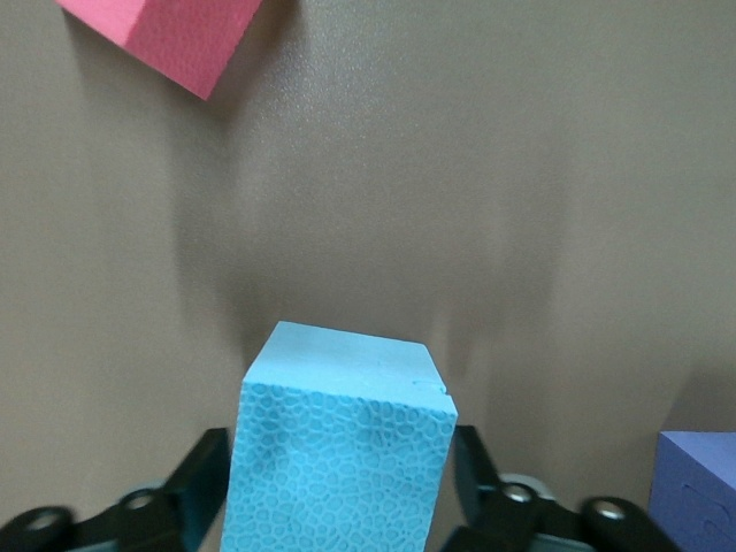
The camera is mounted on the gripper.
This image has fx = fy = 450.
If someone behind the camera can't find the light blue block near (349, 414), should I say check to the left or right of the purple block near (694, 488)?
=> left
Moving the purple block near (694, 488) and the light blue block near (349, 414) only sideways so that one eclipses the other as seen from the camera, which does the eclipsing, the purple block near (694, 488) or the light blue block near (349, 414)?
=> the light blue block
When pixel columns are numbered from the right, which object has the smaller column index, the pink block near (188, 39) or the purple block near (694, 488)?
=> the purple block
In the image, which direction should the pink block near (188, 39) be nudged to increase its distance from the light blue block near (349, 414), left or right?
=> left
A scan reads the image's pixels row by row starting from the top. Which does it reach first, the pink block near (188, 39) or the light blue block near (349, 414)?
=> the pink block
